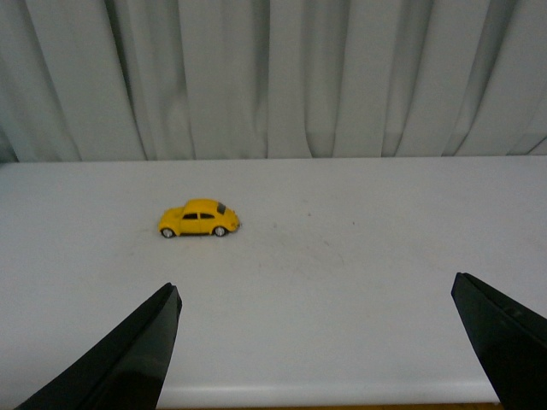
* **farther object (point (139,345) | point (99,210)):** point (99,210)
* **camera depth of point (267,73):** 596 mm
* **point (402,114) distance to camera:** 657 mm
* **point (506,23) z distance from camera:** 565 mm
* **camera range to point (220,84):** 608 mm
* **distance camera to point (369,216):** 556 mm
